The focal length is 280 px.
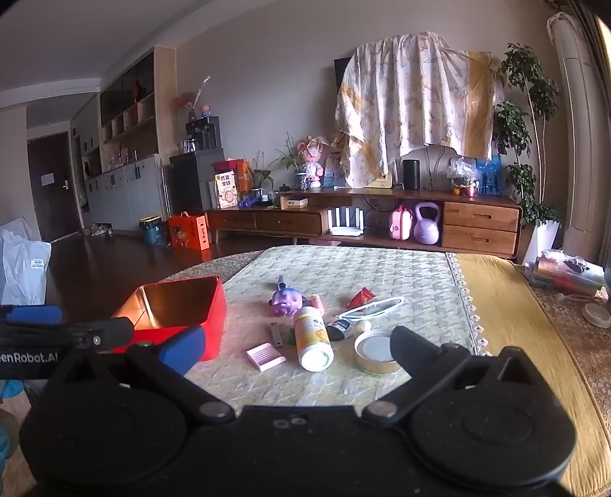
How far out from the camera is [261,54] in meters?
2.043

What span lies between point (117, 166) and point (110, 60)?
1606 millimetres

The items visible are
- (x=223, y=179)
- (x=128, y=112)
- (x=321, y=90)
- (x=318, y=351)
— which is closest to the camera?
(x=318, y=351)

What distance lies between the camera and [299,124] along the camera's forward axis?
2.149 meters

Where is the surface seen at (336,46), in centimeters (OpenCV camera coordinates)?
(28.3, -166.4, 173.8)

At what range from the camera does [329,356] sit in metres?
0.353

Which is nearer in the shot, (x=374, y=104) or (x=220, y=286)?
(x=220, y=286)

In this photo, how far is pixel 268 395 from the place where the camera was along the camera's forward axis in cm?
32.6

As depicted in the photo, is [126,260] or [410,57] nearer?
[410,57]

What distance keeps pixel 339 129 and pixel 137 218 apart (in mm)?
2744

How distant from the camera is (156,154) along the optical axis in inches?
106.18

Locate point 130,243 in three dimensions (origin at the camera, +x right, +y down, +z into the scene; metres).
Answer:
(-2.119, -0.213, 3.107)

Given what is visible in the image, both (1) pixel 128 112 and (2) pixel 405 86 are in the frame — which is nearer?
(2) pixel 405 86

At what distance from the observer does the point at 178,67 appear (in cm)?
249.9

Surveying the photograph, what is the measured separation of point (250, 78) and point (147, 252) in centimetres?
199.1

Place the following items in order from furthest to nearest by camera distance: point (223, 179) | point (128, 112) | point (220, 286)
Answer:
1. point (128, 112)
2. point (223, 179)
3. point (220, 286)

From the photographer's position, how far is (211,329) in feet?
1.300

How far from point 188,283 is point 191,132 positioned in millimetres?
2631

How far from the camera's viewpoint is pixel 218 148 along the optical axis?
256.9 centimetres

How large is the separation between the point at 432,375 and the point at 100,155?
4790 millimetres

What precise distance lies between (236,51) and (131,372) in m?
2.945

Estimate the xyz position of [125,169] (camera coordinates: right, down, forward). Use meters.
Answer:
(-2.261, -1.174, 3.052)

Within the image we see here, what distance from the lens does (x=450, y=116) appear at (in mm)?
1492
